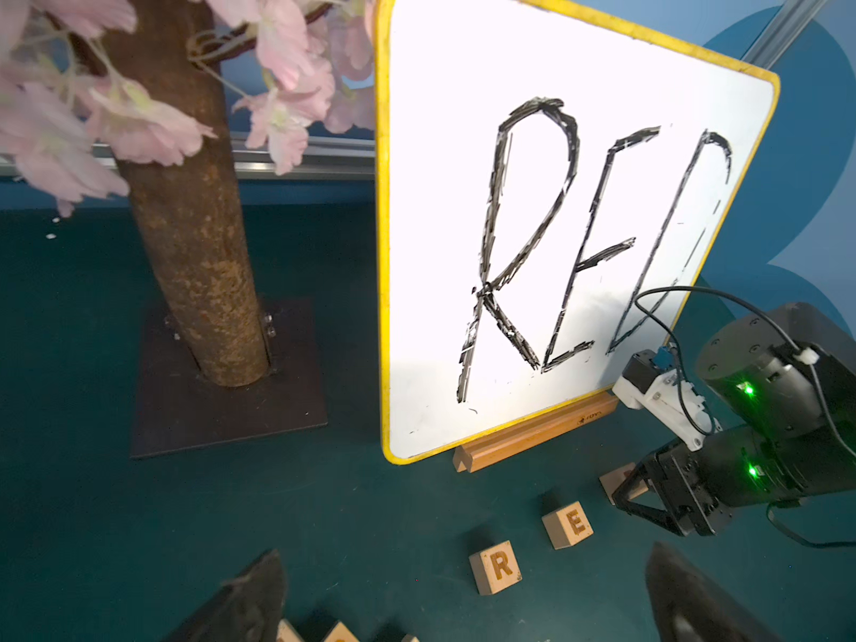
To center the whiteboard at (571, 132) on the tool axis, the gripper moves 2.6 inches right and 3.9 inches up.
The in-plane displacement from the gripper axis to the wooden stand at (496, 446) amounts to 1.1 inches right and 4.9 inches down.
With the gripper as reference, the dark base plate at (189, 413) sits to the left.
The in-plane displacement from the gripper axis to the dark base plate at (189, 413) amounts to 8.9 inches left and 3.5 inches down.
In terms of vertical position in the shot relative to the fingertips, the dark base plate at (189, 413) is further up.
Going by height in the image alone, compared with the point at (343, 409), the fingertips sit lower.
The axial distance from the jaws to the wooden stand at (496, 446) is 7.1 inches.
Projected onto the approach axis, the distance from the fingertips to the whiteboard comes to 7.2 inches.
